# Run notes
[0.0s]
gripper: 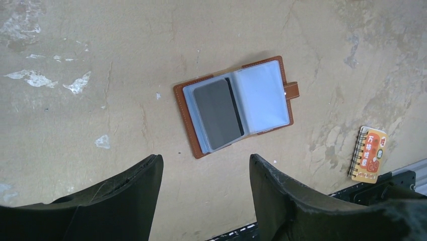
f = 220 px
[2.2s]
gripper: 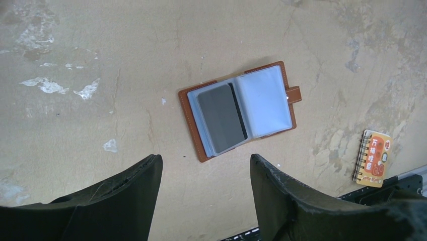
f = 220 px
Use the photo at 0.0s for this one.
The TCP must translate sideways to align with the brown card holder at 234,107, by 3 cm right.
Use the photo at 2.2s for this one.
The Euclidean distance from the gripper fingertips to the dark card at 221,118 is 15 cm.
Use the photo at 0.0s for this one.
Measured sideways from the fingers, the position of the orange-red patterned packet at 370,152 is 31 cm right.
